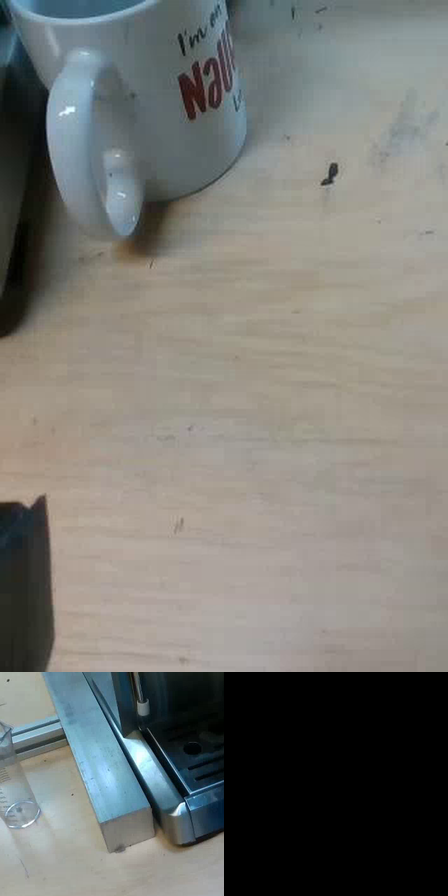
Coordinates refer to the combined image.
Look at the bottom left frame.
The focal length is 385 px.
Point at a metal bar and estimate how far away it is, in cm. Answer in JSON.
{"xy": [95, 758], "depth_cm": 41.4}
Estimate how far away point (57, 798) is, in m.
0.455
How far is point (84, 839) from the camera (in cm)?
41.2
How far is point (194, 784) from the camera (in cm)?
36.5
